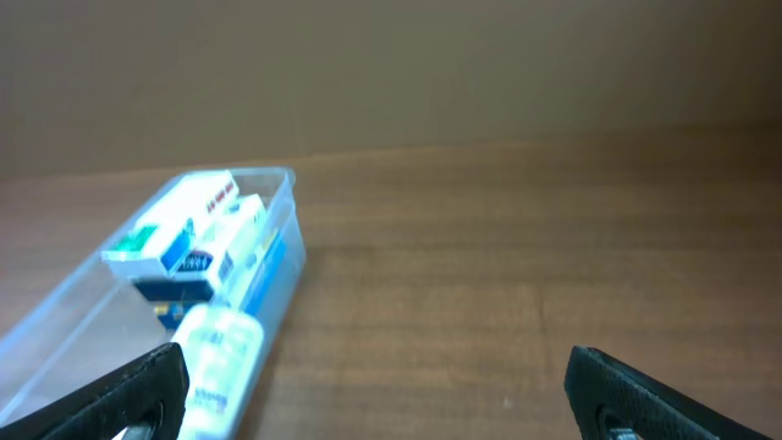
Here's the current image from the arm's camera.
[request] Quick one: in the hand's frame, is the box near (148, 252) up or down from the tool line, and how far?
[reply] 3 inches down
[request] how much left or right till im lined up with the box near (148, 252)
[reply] 7 inches to the left
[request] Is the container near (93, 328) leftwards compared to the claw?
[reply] yes
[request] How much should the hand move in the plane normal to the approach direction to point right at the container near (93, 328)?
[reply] 9 inches to the left, then 5 inches down
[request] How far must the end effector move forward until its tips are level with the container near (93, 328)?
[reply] 6 inches
